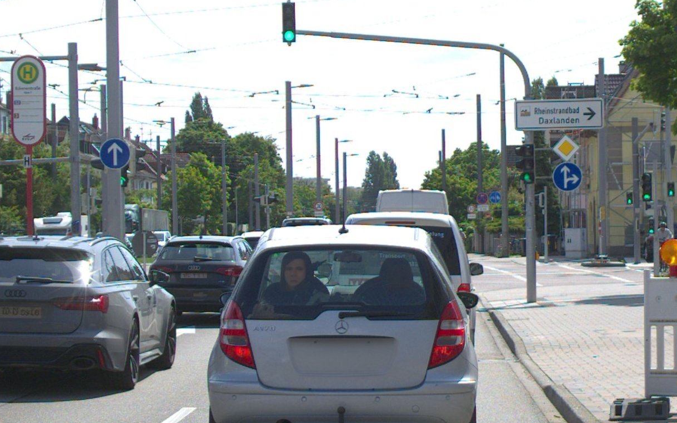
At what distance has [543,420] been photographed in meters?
15.8

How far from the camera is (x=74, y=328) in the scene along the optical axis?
17.3 m

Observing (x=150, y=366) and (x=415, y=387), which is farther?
(x=150, y=366)

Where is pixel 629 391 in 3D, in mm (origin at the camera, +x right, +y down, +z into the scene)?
(2661, 1631, 17336)

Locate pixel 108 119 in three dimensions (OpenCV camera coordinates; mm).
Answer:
(-4434, -1754, 36720)

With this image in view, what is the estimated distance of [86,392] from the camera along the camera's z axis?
18.2 metres

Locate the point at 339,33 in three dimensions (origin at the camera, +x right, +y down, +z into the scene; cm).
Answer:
(1, -360, 3885)

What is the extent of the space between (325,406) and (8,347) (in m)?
6.21

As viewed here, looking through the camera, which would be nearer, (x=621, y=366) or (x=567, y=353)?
(x=621, y=366)

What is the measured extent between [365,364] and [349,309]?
1.89 feet

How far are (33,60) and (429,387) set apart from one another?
18.7m

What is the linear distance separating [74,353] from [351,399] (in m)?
6.09

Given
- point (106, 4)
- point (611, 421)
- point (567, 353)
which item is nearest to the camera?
point (611, 421)

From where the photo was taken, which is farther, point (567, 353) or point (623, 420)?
point (567, 353)

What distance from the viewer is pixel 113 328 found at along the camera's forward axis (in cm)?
1741

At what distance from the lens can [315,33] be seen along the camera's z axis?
127 feet

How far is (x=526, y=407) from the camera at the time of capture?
17.0 metres

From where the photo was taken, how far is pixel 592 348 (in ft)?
79.2

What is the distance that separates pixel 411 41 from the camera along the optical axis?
3882 cm

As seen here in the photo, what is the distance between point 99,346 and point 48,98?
12761mm

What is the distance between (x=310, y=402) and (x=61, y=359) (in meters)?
6.04

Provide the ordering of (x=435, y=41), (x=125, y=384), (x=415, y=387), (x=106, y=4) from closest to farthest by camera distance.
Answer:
(x=415, y=387), (x=125, y=384), (x=106, y=4), (x=435, y=41)

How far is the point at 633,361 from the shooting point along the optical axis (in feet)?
72.0
